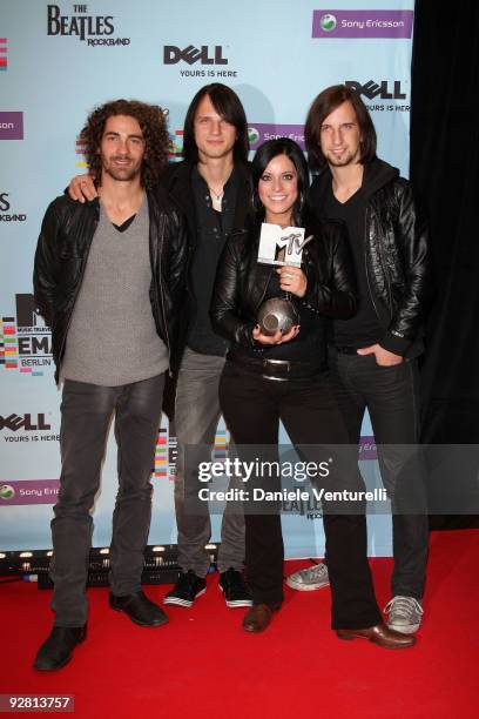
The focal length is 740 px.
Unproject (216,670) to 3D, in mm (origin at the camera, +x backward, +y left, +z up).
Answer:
(-2893, 90, -1216)

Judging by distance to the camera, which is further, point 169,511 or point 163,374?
point 169,511

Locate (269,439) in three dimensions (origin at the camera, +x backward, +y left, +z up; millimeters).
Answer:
(-3027, -123, -330)

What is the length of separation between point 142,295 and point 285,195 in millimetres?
709

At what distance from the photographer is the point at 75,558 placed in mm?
3020

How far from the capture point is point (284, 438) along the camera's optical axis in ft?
13.6

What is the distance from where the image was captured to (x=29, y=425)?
13.1 feet

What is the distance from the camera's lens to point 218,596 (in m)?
3.52

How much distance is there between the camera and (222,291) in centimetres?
301

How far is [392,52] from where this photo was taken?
3.77 metres

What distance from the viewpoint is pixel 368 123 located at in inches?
122

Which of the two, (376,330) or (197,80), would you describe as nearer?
(376,330)

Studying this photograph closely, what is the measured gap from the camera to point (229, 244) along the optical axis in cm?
302

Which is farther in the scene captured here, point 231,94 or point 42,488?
point 42,488

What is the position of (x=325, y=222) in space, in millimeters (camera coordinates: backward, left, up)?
(-3014, -352, 558)

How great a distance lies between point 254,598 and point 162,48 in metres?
2.70

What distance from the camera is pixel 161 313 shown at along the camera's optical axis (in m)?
3.07

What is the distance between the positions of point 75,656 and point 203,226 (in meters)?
1.88

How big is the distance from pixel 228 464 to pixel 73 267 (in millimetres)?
1189

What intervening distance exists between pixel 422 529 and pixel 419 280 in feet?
3.53

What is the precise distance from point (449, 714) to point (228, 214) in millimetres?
2155
